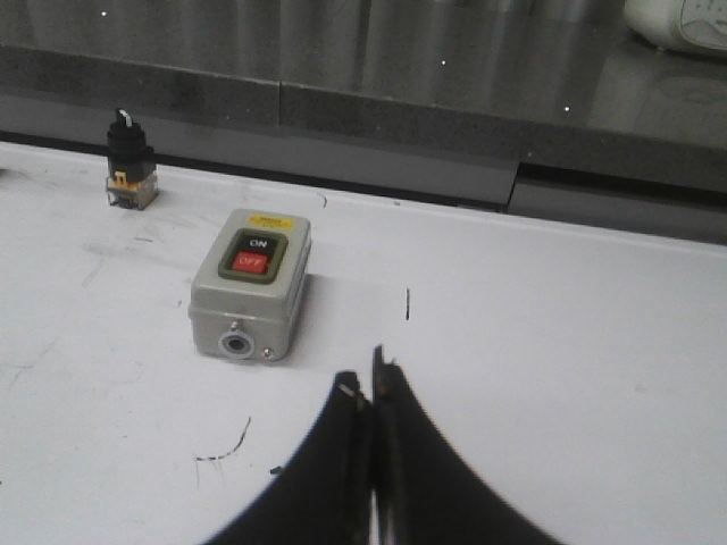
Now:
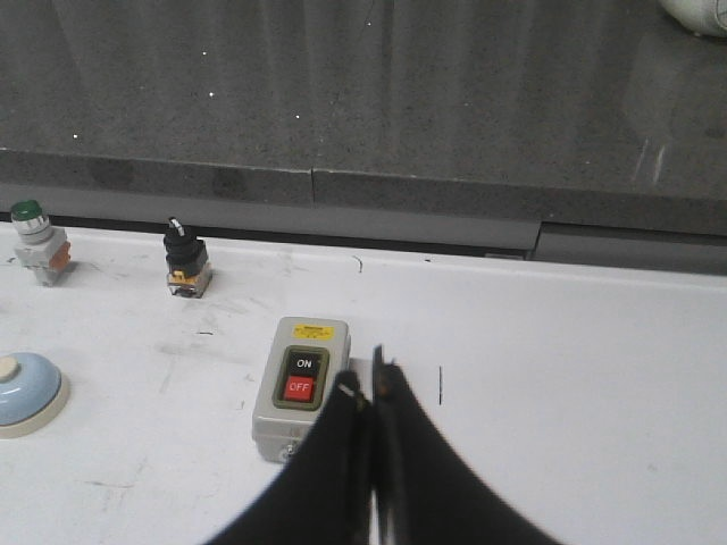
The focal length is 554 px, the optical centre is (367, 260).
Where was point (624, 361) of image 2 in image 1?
[603, 297]
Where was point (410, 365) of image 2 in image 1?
[377, 287]
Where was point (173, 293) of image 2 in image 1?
[111, 203]
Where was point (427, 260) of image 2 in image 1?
[397, 204]
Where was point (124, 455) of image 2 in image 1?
[26, 338]
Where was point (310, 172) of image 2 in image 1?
[279, 84]
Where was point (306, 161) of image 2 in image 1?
[274, 77]
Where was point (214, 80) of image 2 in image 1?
[183, 19]
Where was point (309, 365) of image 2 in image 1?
[264, 245]
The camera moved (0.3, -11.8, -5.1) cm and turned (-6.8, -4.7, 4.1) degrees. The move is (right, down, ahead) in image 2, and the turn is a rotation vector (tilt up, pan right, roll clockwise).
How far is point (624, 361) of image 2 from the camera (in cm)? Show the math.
Same point in image 1: (603, 297)
Lens distortion: small
Corrected for the turn = (603, 297) rotated by (6.8, 4.7, -4.1) degrees = (659, 212)
Disparity in y = 212 - 361 = -149 px
Pixels from centre = 212 - 260 = -48 px
Depth = (focal length × move down - pixels from centre × move ahead) / disparity = (554 × (-11.8) - (-48) × (-5.1)) / (-149) = (-6537.2 - 244.8) / (-149) = -6782 / (-149) = 45.5 cm
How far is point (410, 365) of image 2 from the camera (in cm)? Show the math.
Same point in image 1: (377, 287)
Lens distortion: small
Corrected for the turn = (377, 287) rotated by (6.8, 4.7, -4.1) degrees = (422, 219)
Disparity in y = 219 - 365 = -146 px
Pixels from centre = 219 - 260 = -41 px
Depth = (focal length × move down - pixels from centre × move ahead) / disparity = (554 × (-11.8) - (-41) × (-5.1)) / (-146) = (-6537.2 - 209.1) / (-146) = -6746.3 / (-146) = 46.2 cm
